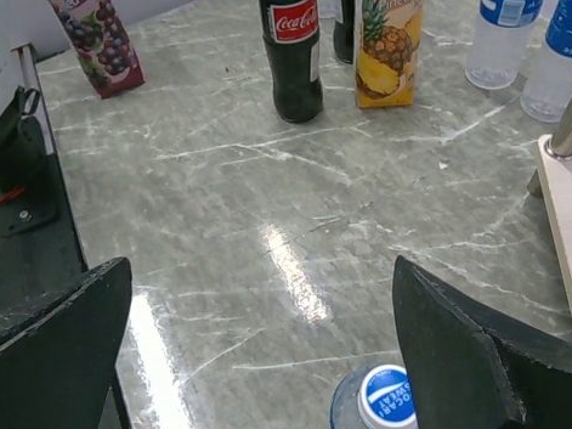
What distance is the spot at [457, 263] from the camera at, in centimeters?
48.8 cm
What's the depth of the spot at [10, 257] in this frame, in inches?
21.4 in
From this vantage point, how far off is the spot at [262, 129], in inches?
24.5 in
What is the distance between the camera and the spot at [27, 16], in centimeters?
75.3 cm
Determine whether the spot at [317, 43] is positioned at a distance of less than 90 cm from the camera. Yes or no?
yes
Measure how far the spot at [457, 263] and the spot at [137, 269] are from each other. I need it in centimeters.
33.9 cm
